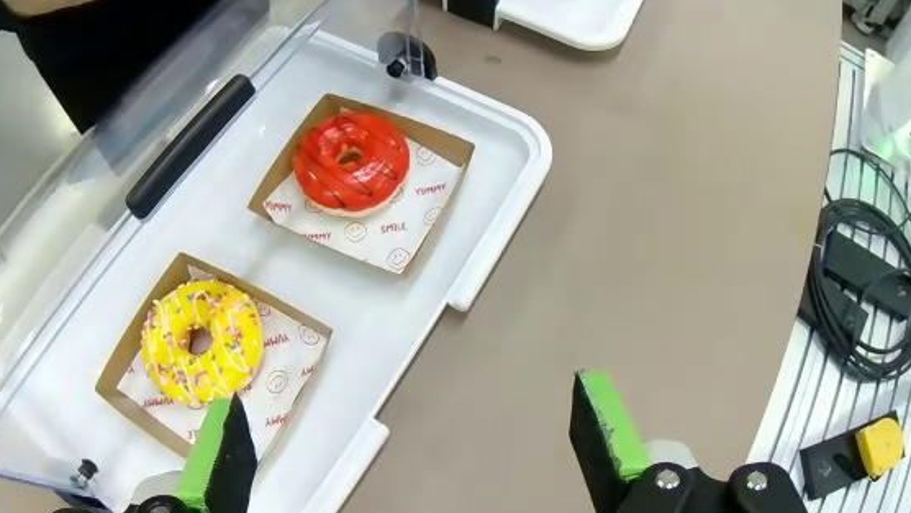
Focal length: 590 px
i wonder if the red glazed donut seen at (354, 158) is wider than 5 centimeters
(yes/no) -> Yes.
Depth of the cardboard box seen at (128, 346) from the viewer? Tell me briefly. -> About 41.7 centimeters from the camera.
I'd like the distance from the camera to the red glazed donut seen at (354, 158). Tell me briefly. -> Somewhere near 48.8 centimeters.
